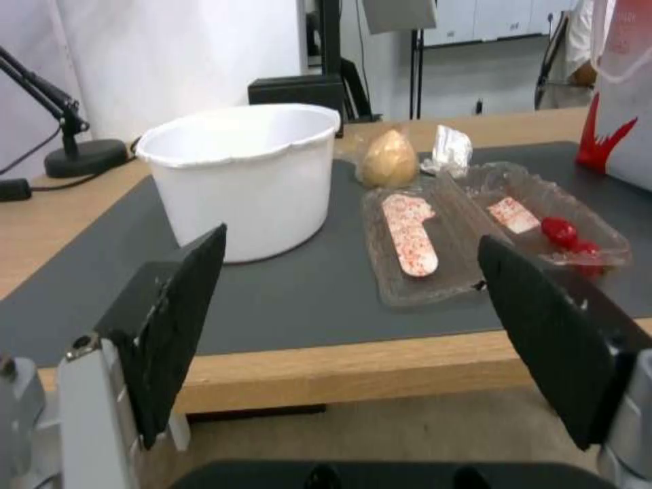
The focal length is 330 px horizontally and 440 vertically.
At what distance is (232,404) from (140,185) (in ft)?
1.381

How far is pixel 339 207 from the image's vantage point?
0.436m

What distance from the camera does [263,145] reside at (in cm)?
48.2

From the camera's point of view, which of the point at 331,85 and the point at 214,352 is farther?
the point at 331,85

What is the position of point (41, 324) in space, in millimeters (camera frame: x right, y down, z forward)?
(-251, 52, 289)

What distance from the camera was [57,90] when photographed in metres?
0.619

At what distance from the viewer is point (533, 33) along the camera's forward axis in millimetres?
2739

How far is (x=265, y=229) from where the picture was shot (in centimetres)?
32.8

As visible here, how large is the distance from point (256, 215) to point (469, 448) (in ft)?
3.332

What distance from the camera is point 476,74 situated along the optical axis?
2.924 m

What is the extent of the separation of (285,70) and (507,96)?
2.936m

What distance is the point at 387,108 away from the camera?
2.965m

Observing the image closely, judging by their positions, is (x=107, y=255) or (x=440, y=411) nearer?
(x=107, y=255)

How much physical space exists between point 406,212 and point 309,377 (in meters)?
0.191

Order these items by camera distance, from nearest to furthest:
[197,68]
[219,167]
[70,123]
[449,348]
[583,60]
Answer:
[449,348], [219,167], [70,123], [197,68], [583,60]

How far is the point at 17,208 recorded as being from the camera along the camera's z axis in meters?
0.509

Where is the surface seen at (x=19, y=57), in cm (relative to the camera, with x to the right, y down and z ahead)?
(-66.1, -30.6, 70.7)

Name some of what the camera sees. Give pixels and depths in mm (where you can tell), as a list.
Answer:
- clear two-part tray (475, 231)
- crumpled tissue (448, 150): 478 mm
- black box (295, 91): 678 mm
- white round bowl (247, 177): 298 mm
